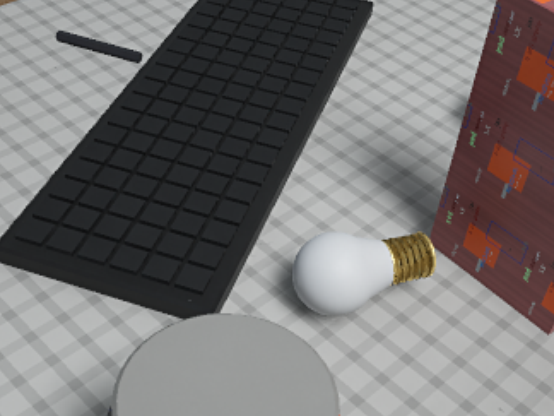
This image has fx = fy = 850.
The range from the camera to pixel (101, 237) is 47 centimeters.
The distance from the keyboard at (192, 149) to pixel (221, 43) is 13 centimeters.
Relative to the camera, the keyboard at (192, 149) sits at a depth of 53 centimeters.
